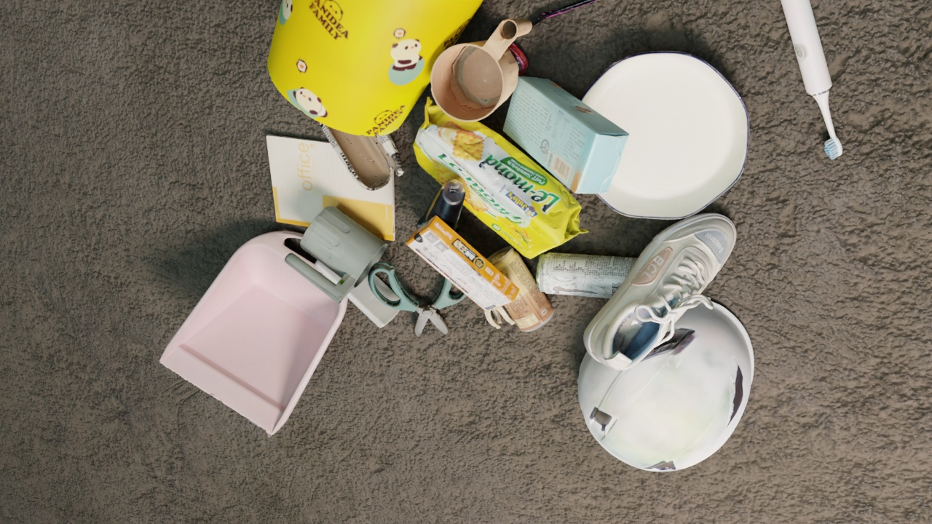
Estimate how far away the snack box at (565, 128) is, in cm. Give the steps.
Edge pixels: (510, 101), (615, 172)
True span across the line of sight ≈ 15.1 cm
Span in pixels = sqrt((615 - 510)^2 + (172 - 101)^2) = 127 px
Focal length ≈ 670 px
Distance = focal length * true span / span in pixels = 670 * 15.1 / 127 = 79.7 cm
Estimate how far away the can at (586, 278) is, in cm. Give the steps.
Edge pixels: (536, 269), (627, 275)
True span across the line of sight ≈ 12.4 cm
Span in pixels = sqrt((627 - 536)^2 + (275 - 269)^2) = 91 px
Distance = focal length * true span / span in pixels = 670 * 12.4 / 91 = 91.3 cm
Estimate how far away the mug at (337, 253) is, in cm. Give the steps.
Edge pixels: (358, 223), (312, 283)
True span across the line of sight ≈ 11.2 cm
Span in pixels = sqrt((358 - 312)^2 + (283 - 223)^2) = 76 px
Distance = focal length * true span / span in pixels = 670 * 11.2 / 76 = 98.7 cm
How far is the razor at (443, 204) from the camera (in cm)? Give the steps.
Edge pixels: (453, 179), (453, 229)
True span across the line of sight ≈ 6.8 cm
Span in pixels = 229 - 179 = 50 px
Distance = focal length * true span / span in pixels = 670 * 6.8 / 50 = 91.1 cm
